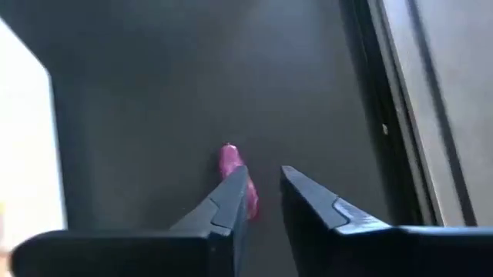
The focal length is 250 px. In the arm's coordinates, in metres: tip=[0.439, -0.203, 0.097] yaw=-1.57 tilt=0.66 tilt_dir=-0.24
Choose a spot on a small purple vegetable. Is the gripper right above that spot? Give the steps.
Small purple vegetable: at (230, 158)
Going straight down, the gripper lands at: (236, 195)
Offset right in the picture ≈ -0.006 m
Offset up in the picture ≈ 0.028 m
Picture right, in the arm's axes = (cos(yaw), sin(yaw)) = (cos(-1.57), sin(-1.57)) = (0.001, -1.000)
Picture up, in the arm's axes = (-sin(yaw), cos(yaw)) = (1.000, 0.001)
Move = offset right · picture right + offset up · picture up = -0.006 · (0.001, -1.000) + 0.028 · (1.000, 0.001) = (0.028, 0.006) m
Goal = tip + move = (0.439, -0.203) + (0.028, 0.006) = (0.467, -0.197) m
Distance to move = √(0.028² + 0.006²) = 0.029 m
Lined up (within 0.02 m)? 0.029 ≥ 0.02, so no
